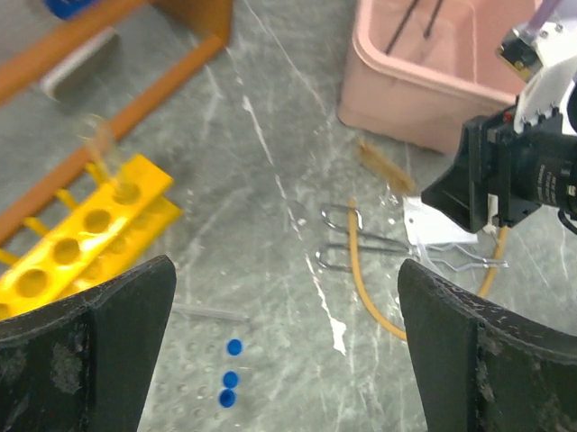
To place the yellow tube rack near (x=87, y=251) at the blue cap near (x=226, y=398), the robot would have to move it horizontally to the right in the image.
Sliding the yellow tube rack near (x=87, y=251) over to the blue cap near (x=226, y=398) would move it in the image in this vertical direction: down.
